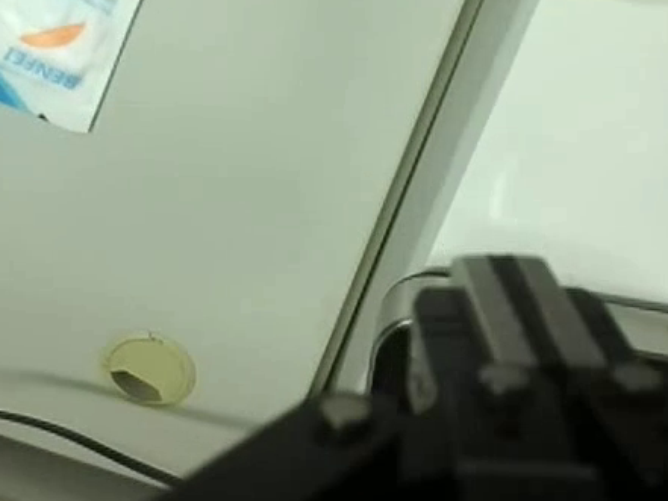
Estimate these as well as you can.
Operator: Which is farther away in this picture, the surface at (220, 356) or the surface at (579, 138)? Answer in JSON.
Robot: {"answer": "surface at (220, 356)"}
Operator: Depth order question: does the surface at (665, 339) come after the surface at (352, 453) going away from the camera? Answer in JSON.
Robot: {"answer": true}
Operator: What distance is the surface at (343, 283) from the camera at? Measure in inches. Answer in JSON.
Robot: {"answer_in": 30.9}
Operator: quick q: the surface at (96, 147) under 20 inches from the cam? Answer in JSON.
Robot: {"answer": false}
Operator: I'd like the distance from the camera to the surface at (235, 230). Measure in inches. Answer in JSON.
Robot: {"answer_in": 30.4}
Operator: Q: distance between the surface at (352, 453) and the surface at (96, 147)? Measure in inches. Answer in JSON.
Robot: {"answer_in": 26.0}
Operator: In the actual world, the surface at (579, 138) is how far from the surface at (235, 230)? Measure in inches. Answer in JSON.
Robot: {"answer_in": 11.5}
